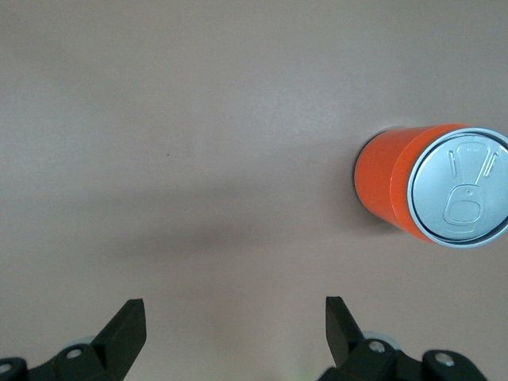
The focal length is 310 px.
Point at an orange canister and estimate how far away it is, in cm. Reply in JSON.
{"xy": [434, 180], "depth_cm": 41.1}
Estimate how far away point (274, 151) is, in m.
0.61
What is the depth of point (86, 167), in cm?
61.1
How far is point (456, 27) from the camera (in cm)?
56.9
